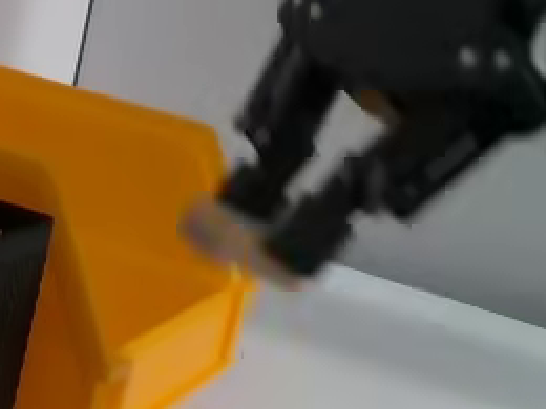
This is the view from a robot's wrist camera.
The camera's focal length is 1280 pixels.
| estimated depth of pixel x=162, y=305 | 53.5 cm |
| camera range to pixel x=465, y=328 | 76.9 cm |
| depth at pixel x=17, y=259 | 37.8 cm |
